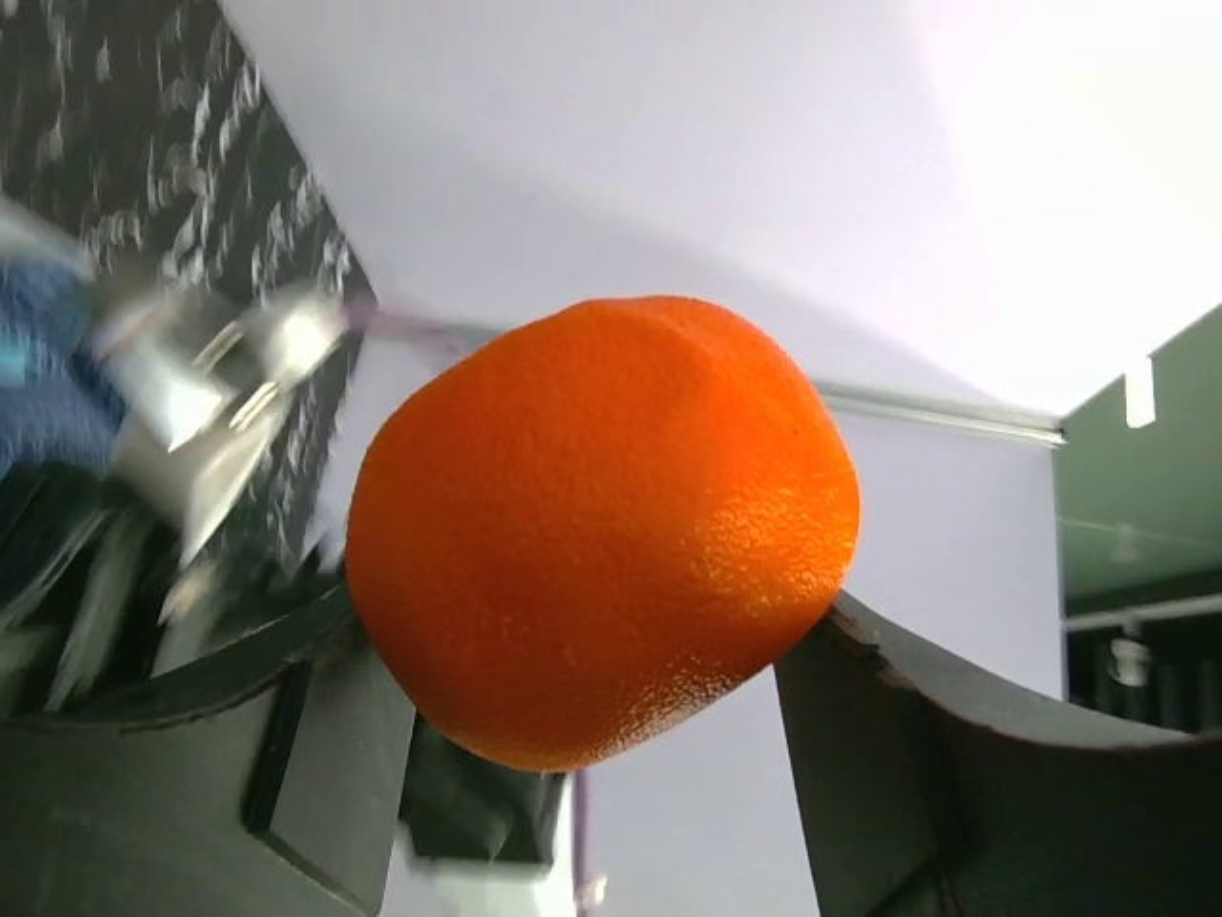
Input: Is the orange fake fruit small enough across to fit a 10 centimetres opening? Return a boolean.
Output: True
